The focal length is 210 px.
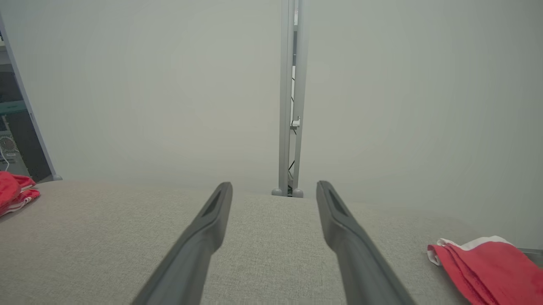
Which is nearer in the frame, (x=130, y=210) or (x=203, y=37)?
(x=130, y=210)

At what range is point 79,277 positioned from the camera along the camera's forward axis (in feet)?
0.805

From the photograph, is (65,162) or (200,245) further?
(65,162)

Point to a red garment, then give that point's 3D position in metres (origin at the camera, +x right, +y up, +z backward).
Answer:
[487, 263], at (0.269, -0.117, -0.245)

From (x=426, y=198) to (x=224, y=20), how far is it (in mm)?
847

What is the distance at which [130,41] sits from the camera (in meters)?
0.639

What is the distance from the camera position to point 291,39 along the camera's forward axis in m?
0.596

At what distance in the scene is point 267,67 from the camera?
0.624m

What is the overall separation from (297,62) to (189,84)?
347mm

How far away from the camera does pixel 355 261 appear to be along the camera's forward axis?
65 millimetres

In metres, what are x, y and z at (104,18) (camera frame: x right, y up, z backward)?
(-0.518, 0.470, -0.620)

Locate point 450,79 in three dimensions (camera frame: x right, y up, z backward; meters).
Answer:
(0.493, 0.249, -0.556)

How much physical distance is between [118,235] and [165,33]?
60.2cm

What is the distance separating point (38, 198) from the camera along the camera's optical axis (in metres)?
0.432

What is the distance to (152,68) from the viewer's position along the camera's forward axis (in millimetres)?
661

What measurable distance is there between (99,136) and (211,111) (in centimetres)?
45.7

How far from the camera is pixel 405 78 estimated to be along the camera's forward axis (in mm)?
578
